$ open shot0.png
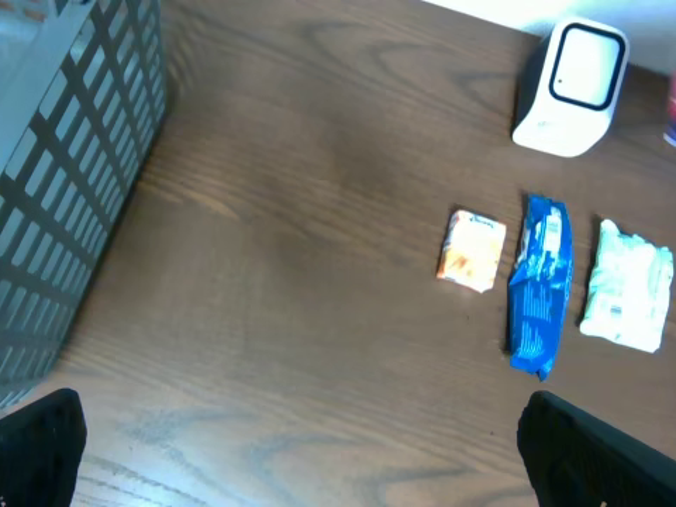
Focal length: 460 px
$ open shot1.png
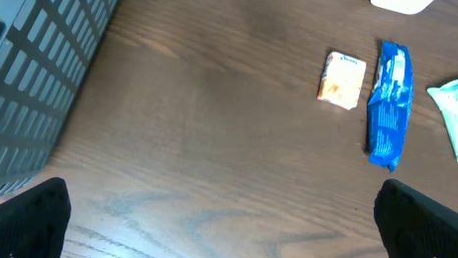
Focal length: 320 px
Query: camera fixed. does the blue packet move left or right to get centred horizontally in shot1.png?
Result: Left
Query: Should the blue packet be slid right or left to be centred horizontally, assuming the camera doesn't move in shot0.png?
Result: Left
